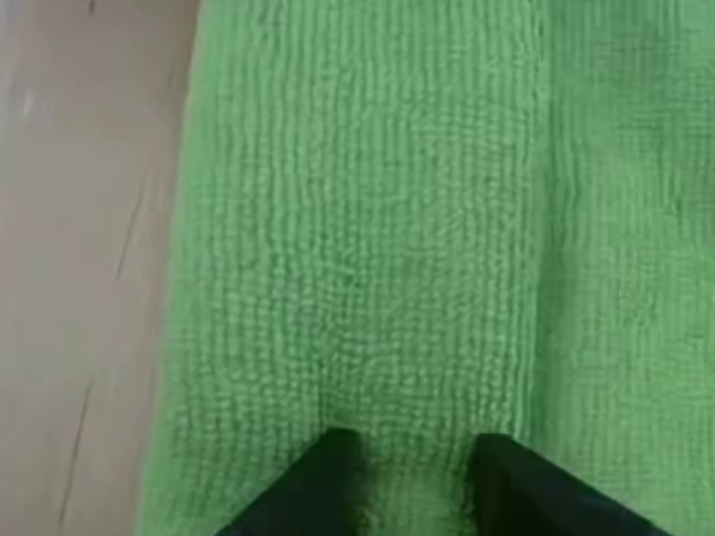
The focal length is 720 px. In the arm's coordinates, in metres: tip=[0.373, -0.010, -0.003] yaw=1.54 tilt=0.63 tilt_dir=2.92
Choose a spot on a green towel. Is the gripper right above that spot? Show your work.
Green towel: at (576, 221)
Where the gripper would land: (405, 481)
Offset right in the image ≈ 0.032 m
Offset up in the image ≈ 0.045 m
Image right, in the arm's axes = (cos(yaw), sin(yaw)) = (cos(1.54), sin(1.54)) = (0.031, 1.000)
Image up, in the arm's axes = (-sin(yaw), cos(yaw)) = (-1.000, 0.031)
Move = offset right × image right + offset up × image up = 0.032 × (0.031, 1.000) + 0.045 × (-1.000, 0.031) = (-0.044, 0.033) m
New position = tip + move = (0.373, -0.010) + (-0.044, 0.033) = (0.329, 0.023) m
Length of the move = √((-0.044)² + 0.033²) = 0.055 m
Lined up (within 0.02 m)? 0.055 ≥ 0.02, so no
